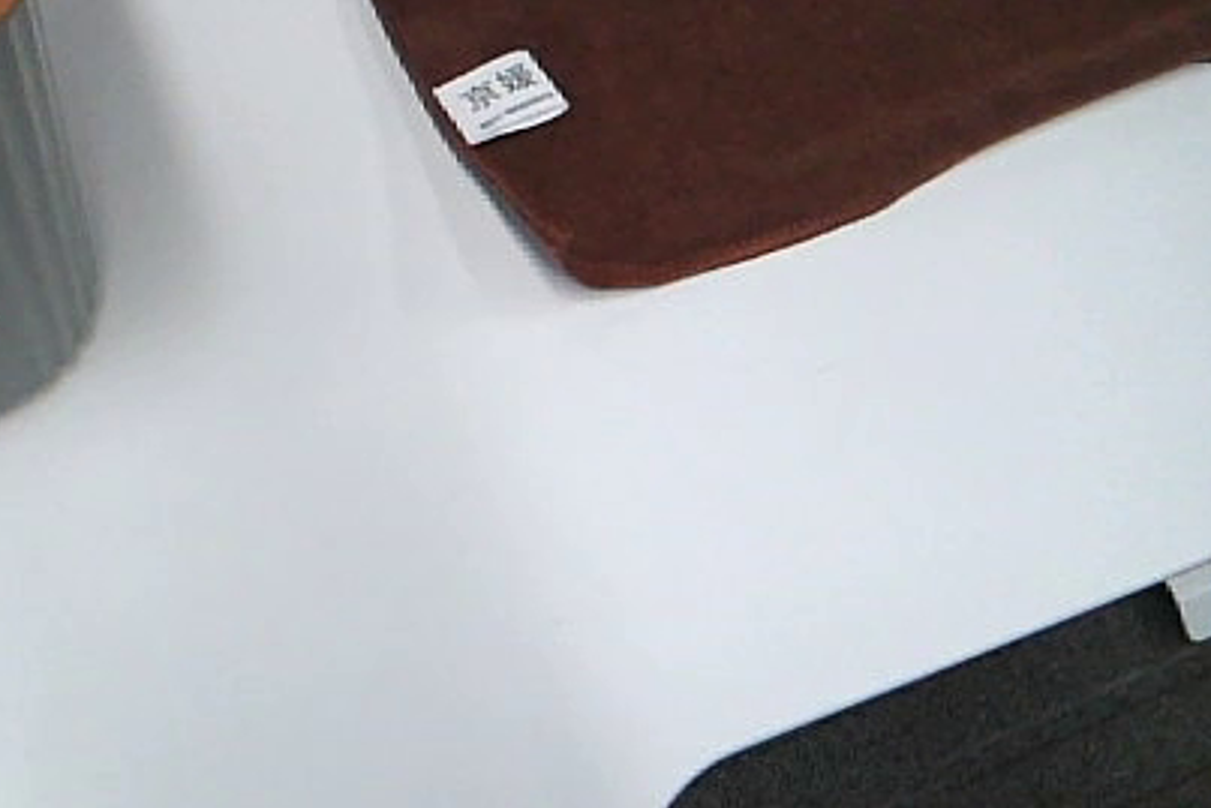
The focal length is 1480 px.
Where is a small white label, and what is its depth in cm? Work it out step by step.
Position in the image: (500, 100)
Edges: (456, 122), (547, 76)
Span in pixels = sqrt((547 - 456)^2 + (122 - 76)^2) = 102 px
Physical span: about 3.2 cm
Distance from the camera = focal length * physical span / span in pixels = 1480 * 3.2 / 102 = 46.4 cm
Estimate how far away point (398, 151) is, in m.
0.44
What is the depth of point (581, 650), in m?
0.40
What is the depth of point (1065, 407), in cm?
43.2
